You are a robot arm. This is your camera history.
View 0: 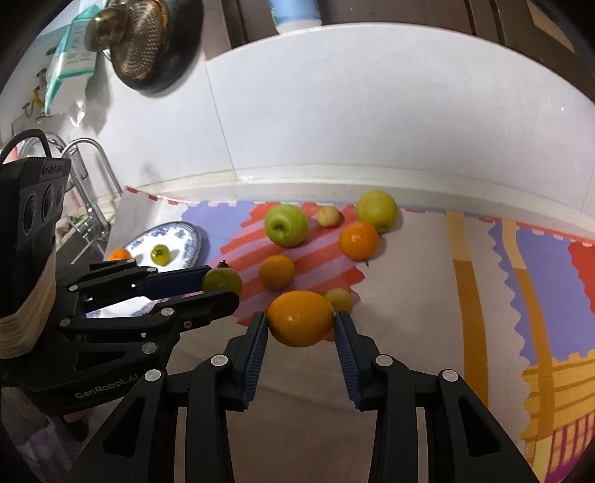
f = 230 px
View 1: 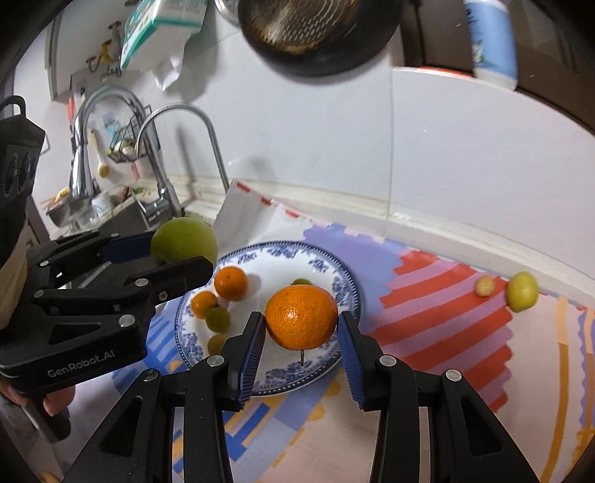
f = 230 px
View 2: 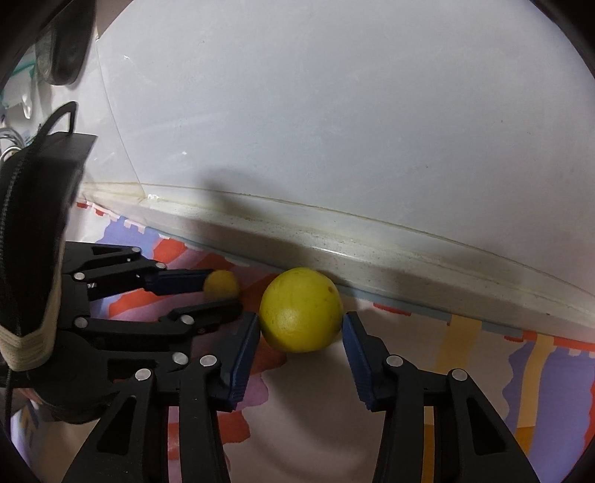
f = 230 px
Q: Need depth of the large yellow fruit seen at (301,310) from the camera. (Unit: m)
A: 0.106 meters.
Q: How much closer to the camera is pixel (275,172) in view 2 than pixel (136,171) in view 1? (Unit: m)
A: 0.670 meters.
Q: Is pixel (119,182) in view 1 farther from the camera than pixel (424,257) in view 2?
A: Yes.
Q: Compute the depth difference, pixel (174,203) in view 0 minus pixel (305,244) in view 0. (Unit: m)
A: 0.128 meters.
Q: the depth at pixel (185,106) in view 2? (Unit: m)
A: 0.111 meters.
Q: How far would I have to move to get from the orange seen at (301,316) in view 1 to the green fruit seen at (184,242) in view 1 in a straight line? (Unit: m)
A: 0.085 meters.
